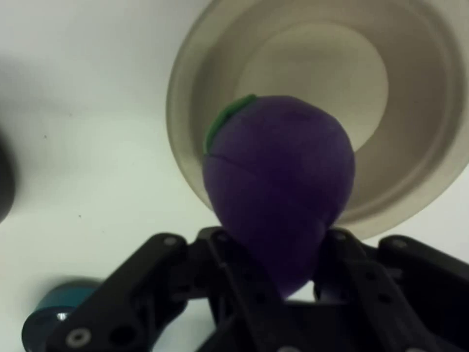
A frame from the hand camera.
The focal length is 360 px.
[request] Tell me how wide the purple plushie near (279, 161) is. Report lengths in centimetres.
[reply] About 5.9 cm, judging by the image.
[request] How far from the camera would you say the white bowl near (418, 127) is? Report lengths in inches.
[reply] I'd estimate 7.4 in.
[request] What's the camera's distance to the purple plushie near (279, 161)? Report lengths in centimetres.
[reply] It's about 12.6 cm away.
